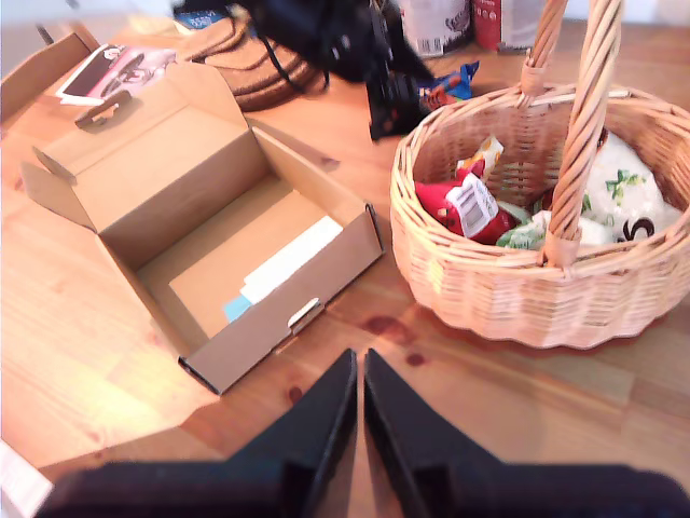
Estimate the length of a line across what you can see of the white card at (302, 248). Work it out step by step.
Actual size: about 11.6 cm
Edges: (244, 295), (336, 222)
Apparent size = sqrt((336 - 244)^2 + (295 - 222)^2) = 117 px
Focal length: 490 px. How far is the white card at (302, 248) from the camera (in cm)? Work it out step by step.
Depth = focal length * actual size / apparent size = 490 * 11.6 / 117 = 48.6 cm
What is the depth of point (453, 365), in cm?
38.3
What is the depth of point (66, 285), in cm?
54.0
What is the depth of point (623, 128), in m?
0.367
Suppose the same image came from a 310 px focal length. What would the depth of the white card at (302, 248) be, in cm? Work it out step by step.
Depth = focal length * actual size / apparent size = 310 * 11.6 / 117 = 30.7 cm
